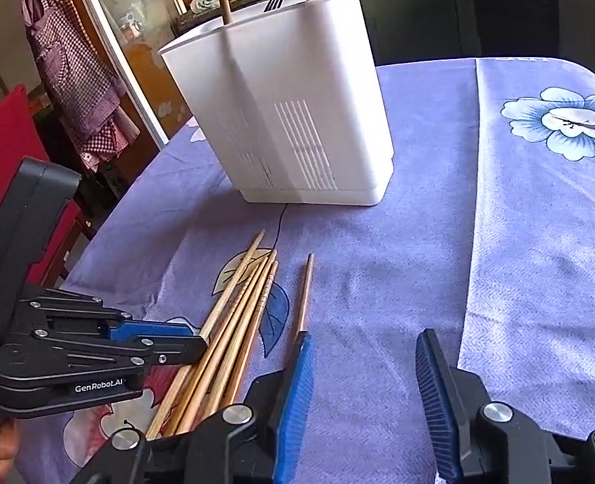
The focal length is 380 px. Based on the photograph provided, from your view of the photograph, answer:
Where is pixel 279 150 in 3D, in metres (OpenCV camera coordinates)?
(-0.014, -0.067, 0.270)

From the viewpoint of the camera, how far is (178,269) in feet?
1.03

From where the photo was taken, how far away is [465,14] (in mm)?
1317

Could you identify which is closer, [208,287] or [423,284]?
[423,284]

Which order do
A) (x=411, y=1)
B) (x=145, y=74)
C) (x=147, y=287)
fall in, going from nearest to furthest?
1. (x=147, y=287)
2. (x=145, y=74)
3. (x=411, y=1)

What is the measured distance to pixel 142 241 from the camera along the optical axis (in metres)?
0.37

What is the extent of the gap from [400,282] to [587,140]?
0.22 metres

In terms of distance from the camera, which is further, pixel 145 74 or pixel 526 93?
pixel 145 74

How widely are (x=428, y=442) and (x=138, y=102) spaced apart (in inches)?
53.83

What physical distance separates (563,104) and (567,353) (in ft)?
0.91

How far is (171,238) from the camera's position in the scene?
35.1cm

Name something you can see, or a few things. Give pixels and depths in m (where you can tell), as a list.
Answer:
- chopsticks (237, 315): 0.250 m
- red chair (0, 157)
- hanging apron (67, 53)

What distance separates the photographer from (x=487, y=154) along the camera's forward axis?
27.5 centimetres

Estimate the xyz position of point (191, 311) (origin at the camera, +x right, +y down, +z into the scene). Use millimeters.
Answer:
(-81, 51, 273)

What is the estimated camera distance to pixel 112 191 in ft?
7.20

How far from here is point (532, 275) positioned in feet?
0.62

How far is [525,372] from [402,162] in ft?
0.67

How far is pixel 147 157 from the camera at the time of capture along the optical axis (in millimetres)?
1413
